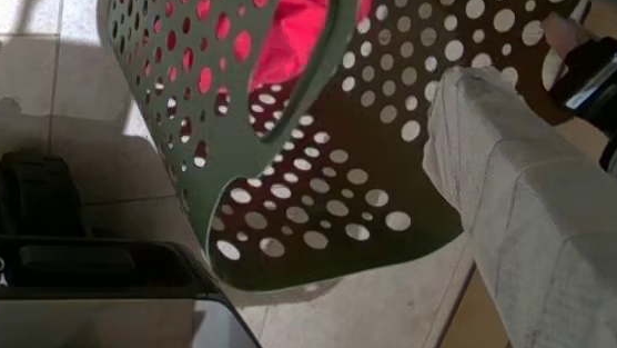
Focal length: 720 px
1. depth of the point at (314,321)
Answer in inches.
About 40.4 inches.
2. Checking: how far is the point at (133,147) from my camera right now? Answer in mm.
The depth is 808 millimetres.
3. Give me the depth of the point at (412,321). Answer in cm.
It's roughly 113.9 centimetres from the lens.
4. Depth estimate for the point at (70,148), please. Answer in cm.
Somewhere near 76.4 centimetres.
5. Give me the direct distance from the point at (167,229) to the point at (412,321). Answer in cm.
That's roughly 43.0 centimetres.
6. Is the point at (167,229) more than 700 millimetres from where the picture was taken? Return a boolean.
true
